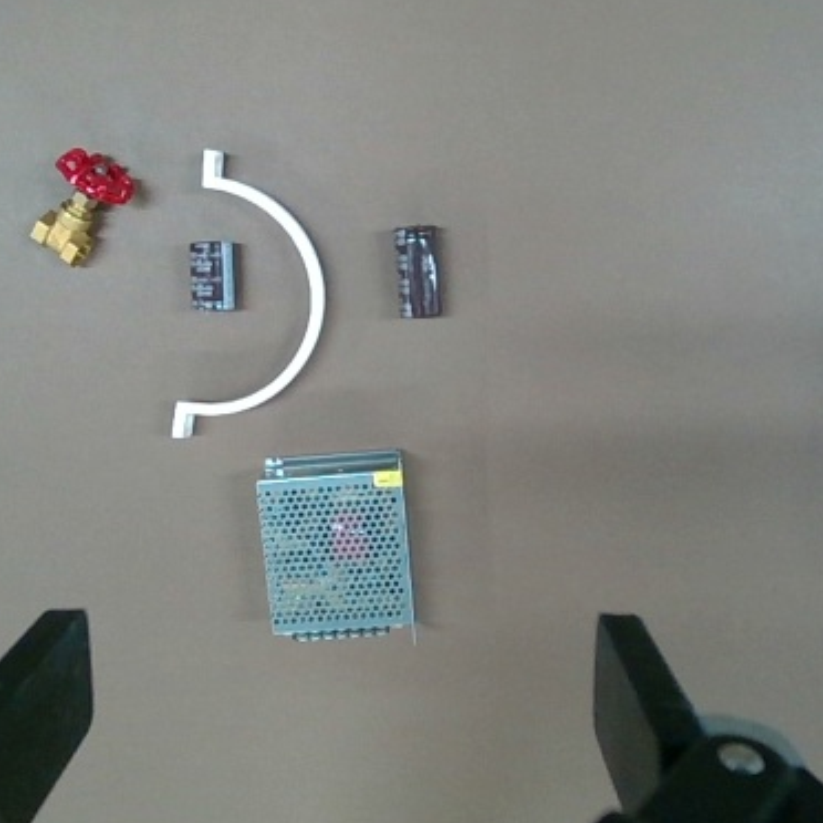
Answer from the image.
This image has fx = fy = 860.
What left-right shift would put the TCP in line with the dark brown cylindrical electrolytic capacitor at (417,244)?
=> 23 mm right
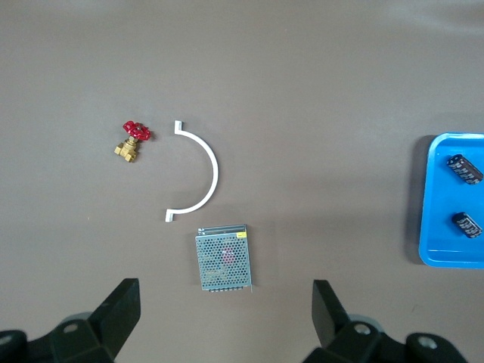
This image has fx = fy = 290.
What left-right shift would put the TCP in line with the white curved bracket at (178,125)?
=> 115 mm left
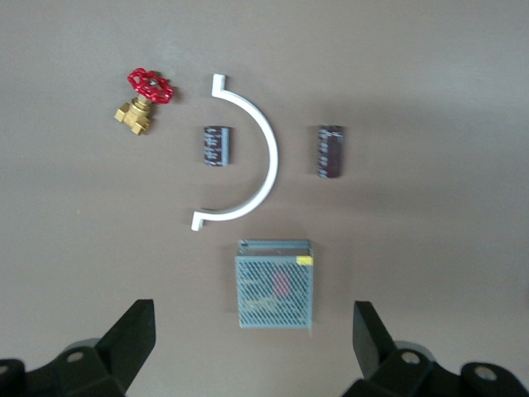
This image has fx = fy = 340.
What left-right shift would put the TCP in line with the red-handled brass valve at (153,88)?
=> 126 mm left
